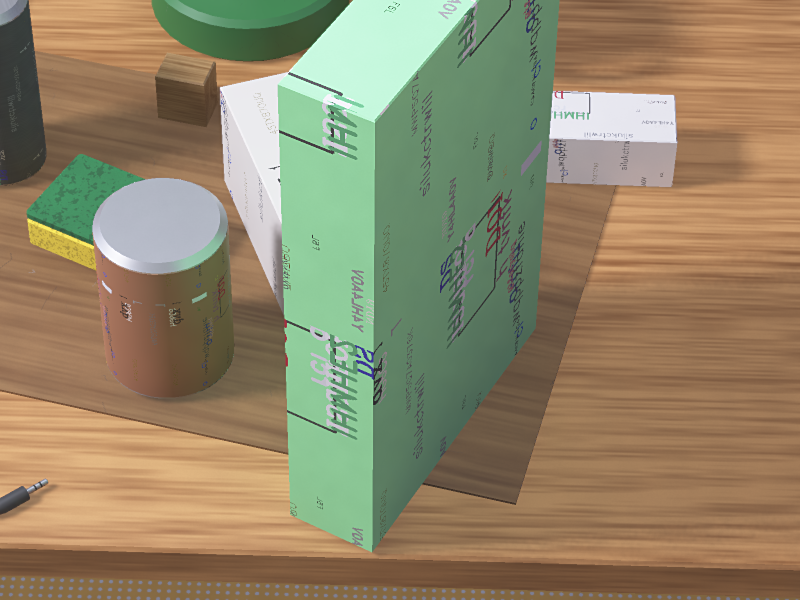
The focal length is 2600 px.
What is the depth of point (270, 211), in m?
1.488
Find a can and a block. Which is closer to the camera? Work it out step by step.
Can: pixel (164, 287), depth ~ 140.7 cm
Block: pixel (186, 89), depth ~ 161.4 cm
Compare the depths: 140.7 < 161.4
Answer: can
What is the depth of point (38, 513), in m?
1.422
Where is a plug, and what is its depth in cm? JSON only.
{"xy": [19, 496], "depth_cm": 142.0}
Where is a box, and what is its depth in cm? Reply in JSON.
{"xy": [406, 240], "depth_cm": 126.9}
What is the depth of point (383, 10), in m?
1.228
